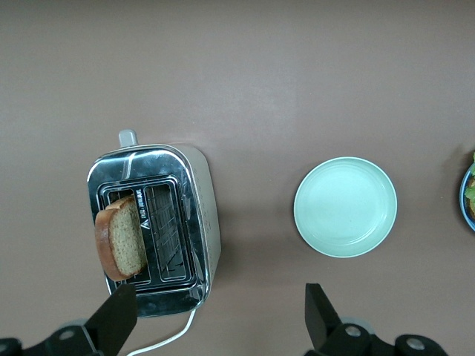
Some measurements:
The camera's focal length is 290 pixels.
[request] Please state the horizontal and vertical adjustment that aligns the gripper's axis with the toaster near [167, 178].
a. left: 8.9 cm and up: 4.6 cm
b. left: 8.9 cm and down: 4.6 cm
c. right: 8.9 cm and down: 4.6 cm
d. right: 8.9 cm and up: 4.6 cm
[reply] a
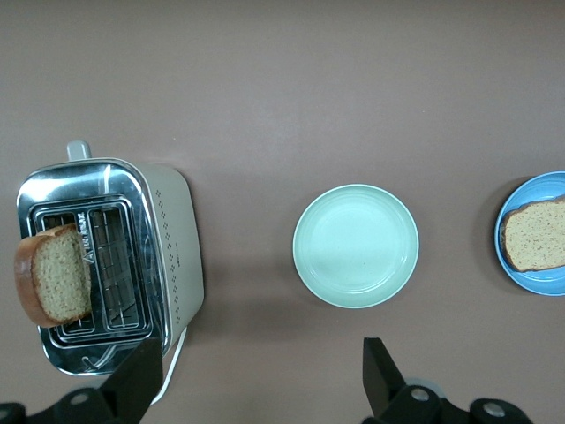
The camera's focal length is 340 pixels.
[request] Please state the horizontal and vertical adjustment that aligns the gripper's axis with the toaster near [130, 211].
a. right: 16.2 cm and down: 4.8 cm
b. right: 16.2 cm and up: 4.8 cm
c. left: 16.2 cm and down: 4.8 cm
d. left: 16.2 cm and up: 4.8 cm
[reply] d
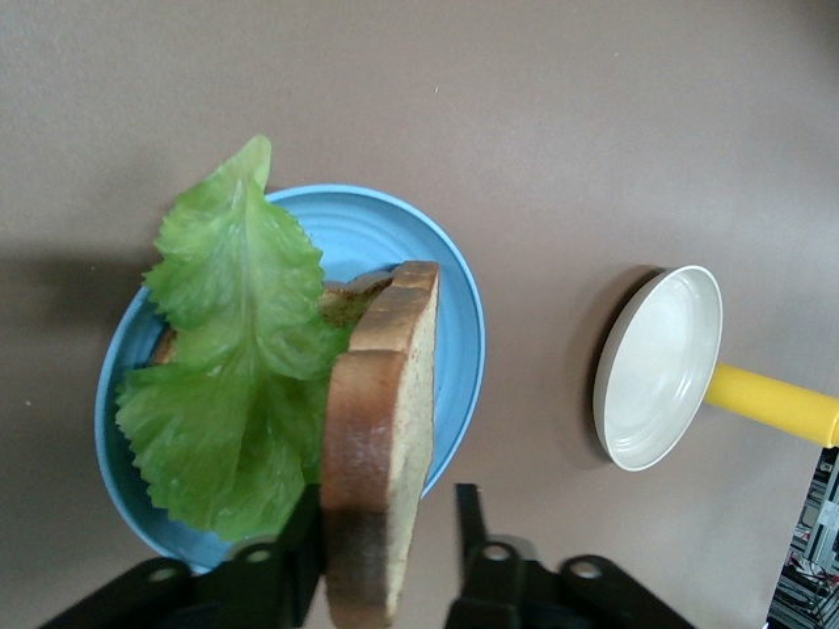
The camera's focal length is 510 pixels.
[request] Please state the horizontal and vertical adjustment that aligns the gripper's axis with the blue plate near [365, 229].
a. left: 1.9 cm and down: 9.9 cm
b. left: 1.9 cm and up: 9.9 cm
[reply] b
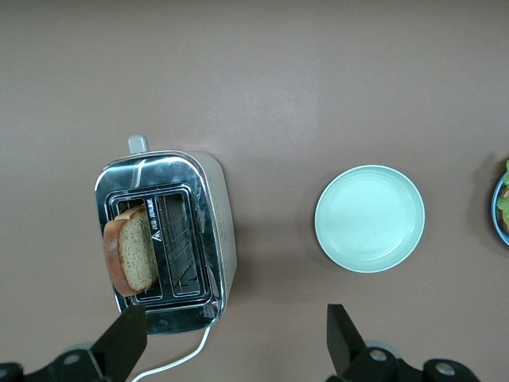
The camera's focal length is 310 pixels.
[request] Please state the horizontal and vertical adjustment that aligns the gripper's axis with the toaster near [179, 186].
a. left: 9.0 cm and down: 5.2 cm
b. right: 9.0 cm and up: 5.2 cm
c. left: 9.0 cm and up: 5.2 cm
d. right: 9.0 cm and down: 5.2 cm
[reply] c
